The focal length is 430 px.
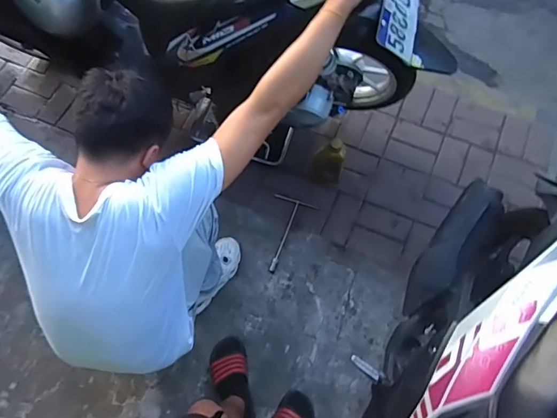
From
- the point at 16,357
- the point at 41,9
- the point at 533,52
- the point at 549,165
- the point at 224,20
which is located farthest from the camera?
the point at 533,52

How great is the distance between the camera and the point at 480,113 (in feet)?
5.800

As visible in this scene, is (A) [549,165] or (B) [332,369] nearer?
(B) [332,369]

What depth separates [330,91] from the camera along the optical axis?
4.483 feet

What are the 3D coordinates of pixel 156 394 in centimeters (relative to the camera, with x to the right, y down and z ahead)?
(-37.0, 56.2, 129.4)

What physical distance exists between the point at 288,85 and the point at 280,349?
34.64 inches

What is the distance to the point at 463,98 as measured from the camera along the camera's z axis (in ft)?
5.821

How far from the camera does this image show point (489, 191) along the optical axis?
1.178 m

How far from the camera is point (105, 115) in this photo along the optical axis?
0.795 m

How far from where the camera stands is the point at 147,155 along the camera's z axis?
87.8cm

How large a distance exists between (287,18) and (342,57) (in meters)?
0.224

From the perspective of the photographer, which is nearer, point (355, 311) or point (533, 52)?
point (355, 311)

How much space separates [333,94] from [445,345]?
2.792 ft

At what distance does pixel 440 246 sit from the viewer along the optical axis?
3.840 feet

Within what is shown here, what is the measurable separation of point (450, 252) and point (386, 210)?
0.473 m

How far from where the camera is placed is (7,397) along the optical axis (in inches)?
50.57

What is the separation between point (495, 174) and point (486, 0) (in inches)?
34.04

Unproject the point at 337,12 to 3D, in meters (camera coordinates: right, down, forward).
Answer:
(0.113, -0.382, 0.827)

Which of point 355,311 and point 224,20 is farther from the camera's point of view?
point 355,311

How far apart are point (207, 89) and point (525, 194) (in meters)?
1.227

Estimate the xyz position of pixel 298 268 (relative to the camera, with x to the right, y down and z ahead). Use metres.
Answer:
(0.069, 0.212, 1.518)

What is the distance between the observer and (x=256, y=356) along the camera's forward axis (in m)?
1.367

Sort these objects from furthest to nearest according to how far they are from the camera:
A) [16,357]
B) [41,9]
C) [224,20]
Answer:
1. [16,357]
2. [41,9]
3. [224,20]
